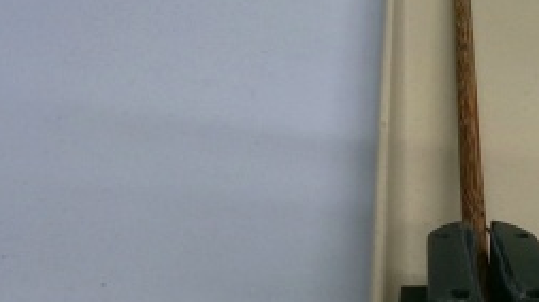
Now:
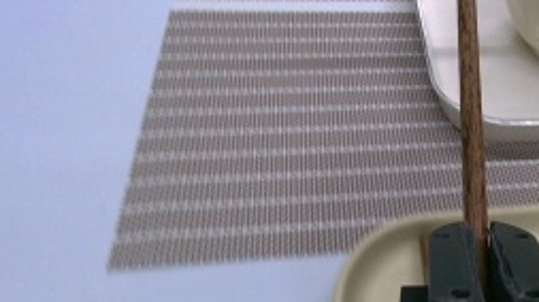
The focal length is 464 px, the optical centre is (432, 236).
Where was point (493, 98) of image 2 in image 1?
out of view
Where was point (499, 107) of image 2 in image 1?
out of view
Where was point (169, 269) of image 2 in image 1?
out of view
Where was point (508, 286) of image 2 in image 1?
on the gripper
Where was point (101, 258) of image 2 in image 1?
out of view
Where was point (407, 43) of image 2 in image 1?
out of view
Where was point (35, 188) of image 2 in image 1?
out of view
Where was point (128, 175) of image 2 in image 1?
out of view
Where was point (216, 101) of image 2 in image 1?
out of view
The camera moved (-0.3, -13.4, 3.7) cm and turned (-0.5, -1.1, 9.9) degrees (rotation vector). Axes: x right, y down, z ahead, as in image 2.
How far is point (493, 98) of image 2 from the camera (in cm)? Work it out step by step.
Match in image 1: out of view, so can't triangulate
Depth ≈ 22.0 cm
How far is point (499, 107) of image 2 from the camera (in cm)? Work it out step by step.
Match in image 1: out of view, so can't triangulate
Depth ≈ 21.7 cm
